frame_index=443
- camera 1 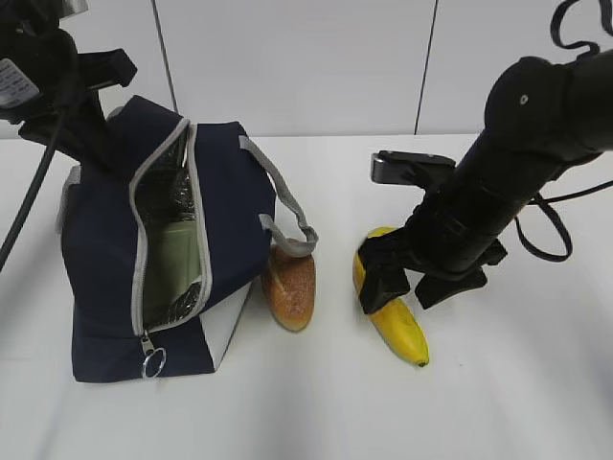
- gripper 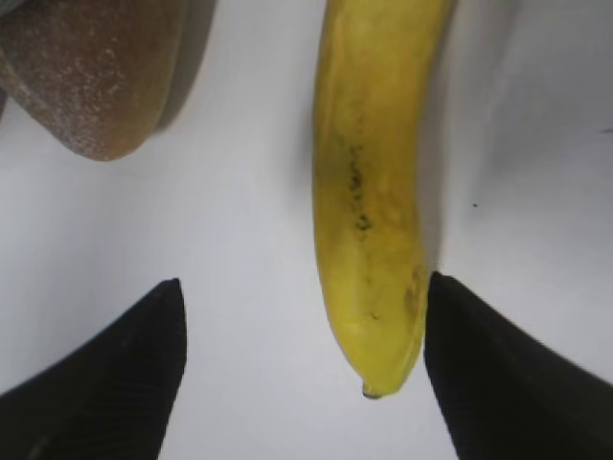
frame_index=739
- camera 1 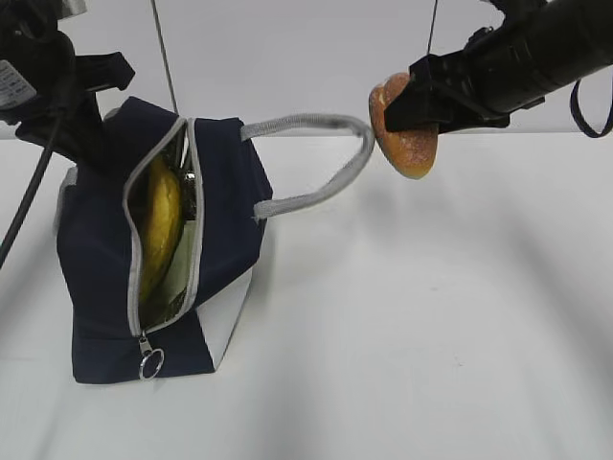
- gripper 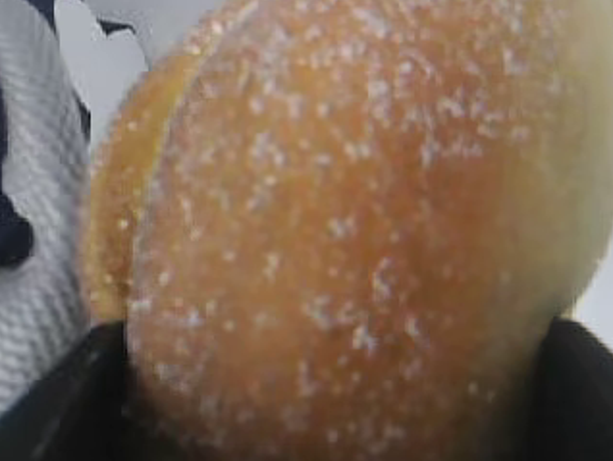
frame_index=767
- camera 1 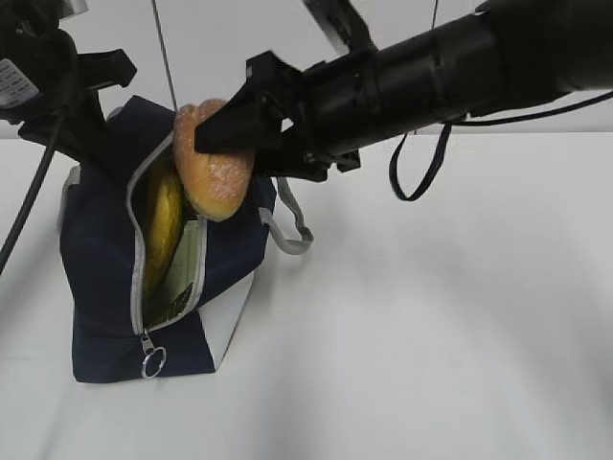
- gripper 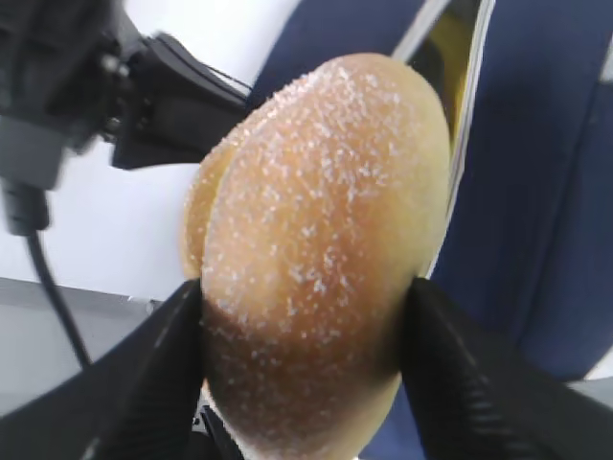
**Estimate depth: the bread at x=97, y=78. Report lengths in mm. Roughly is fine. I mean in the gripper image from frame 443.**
144

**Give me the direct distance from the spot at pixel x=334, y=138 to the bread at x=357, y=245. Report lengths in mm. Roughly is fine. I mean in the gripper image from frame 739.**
11

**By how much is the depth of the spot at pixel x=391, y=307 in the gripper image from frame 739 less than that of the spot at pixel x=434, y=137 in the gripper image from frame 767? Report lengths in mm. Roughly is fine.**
24

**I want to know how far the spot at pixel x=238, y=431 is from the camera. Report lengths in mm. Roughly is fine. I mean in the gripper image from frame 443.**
224

